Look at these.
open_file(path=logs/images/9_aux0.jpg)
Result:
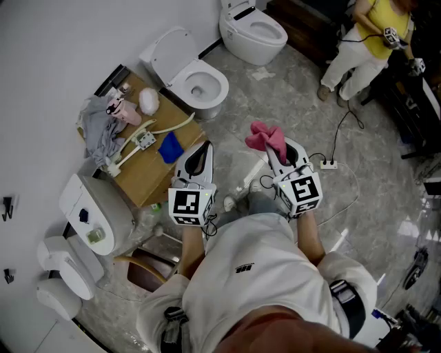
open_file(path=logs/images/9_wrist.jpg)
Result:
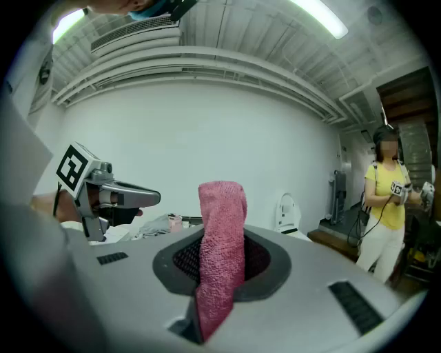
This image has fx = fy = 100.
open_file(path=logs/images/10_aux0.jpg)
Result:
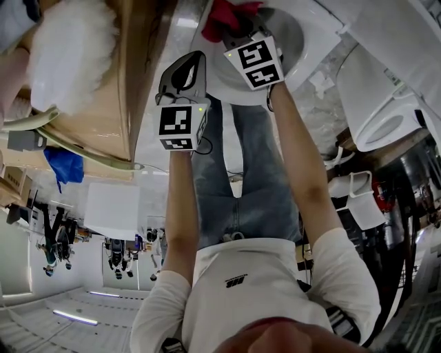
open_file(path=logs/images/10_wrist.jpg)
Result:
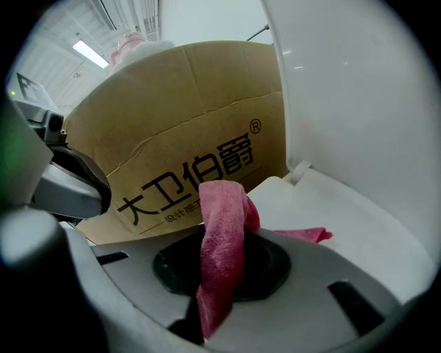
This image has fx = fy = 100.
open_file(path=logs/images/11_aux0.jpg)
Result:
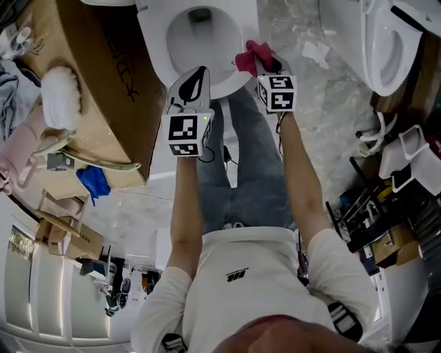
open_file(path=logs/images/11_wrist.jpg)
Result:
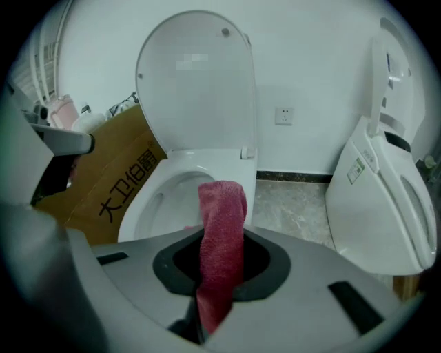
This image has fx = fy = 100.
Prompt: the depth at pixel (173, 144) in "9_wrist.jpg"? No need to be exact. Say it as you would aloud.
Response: One hundred fifteen centimetres.

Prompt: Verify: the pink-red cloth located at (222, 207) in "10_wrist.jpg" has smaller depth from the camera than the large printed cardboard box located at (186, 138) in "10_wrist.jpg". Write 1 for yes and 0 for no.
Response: 1

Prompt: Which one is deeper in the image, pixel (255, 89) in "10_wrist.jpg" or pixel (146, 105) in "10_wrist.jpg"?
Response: Pixel (255, 89) in "10_wrist.jpg".

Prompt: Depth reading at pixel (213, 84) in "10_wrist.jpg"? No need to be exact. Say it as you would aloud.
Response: Fifteen centimetres.

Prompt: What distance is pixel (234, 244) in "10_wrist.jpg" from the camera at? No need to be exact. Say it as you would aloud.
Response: Six centimetres.

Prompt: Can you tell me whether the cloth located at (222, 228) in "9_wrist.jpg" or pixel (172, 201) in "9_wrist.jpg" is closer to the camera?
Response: The cloth located at (222, 228) in "9_wrist.jpg".

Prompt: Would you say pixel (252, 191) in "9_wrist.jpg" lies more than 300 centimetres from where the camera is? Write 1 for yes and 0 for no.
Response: 0

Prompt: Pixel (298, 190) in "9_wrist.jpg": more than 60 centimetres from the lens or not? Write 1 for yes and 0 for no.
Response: 1

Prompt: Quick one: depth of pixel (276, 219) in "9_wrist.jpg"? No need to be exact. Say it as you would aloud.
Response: One hundred twenty-one centimetres.

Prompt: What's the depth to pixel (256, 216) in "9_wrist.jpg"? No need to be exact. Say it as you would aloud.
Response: One hundred thirty centimetres.

